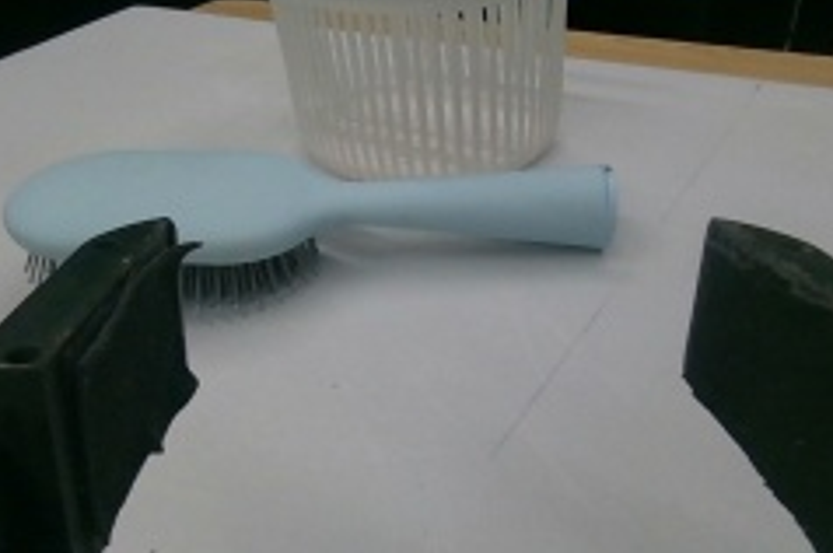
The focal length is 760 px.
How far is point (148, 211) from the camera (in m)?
0.262
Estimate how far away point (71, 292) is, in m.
0.079
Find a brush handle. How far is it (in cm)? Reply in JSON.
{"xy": [544, 204], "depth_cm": 26.9}
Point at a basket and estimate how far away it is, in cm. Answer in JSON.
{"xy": [418, 1], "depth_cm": 27.5}
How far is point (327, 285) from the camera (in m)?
0.281
